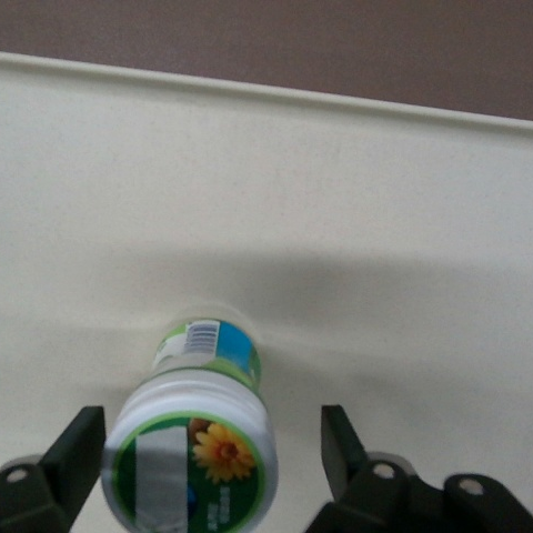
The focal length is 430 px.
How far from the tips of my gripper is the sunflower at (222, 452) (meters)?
0.034 m.
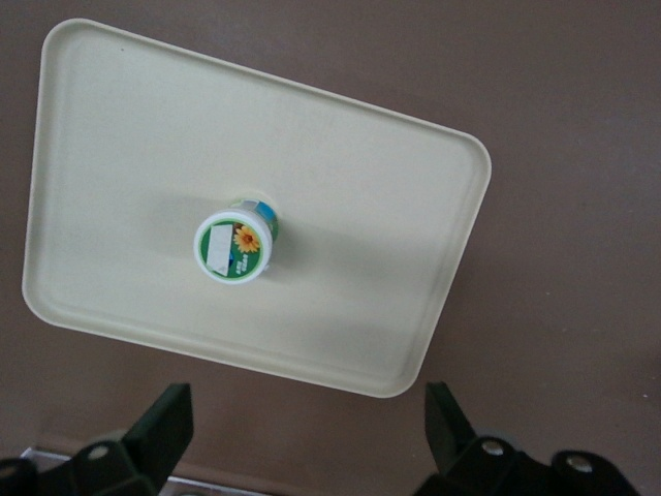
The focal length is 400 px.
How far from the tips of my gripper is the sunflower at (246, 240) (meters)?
0.131 m.
